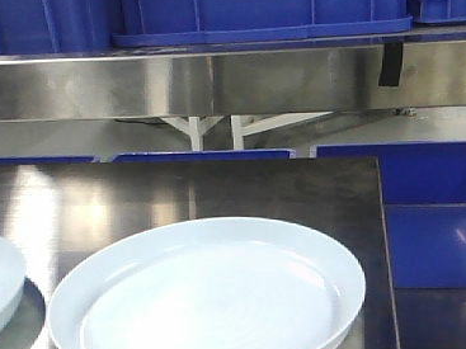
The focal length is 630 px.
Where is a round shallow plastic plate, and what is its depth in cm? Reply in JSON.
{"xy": [257, 293], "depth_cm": 39.3}
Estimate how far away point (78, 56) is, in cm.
61.1
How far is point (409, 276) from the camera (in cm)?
111.9
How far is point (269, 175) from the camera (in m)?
0.570
